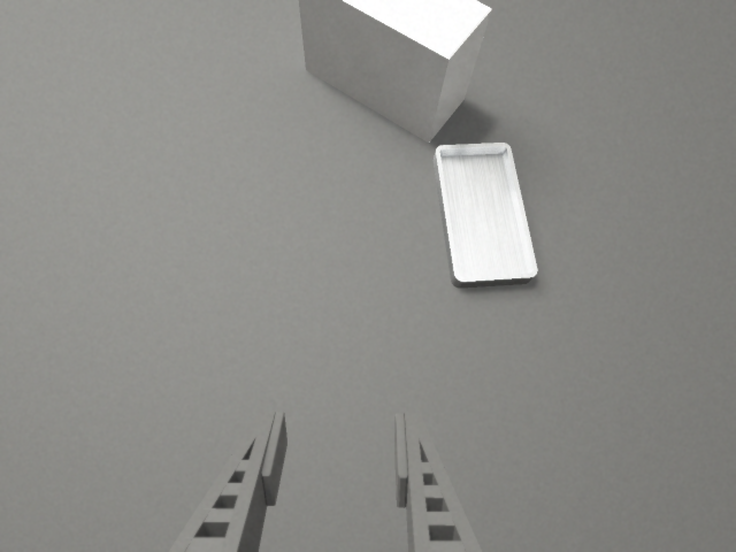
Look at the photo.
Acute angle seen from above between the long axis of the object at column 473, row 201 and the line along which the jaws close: 85 degrees
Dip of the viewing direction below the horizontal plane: 68 degrees
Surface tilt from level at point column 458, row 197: 0 degrees
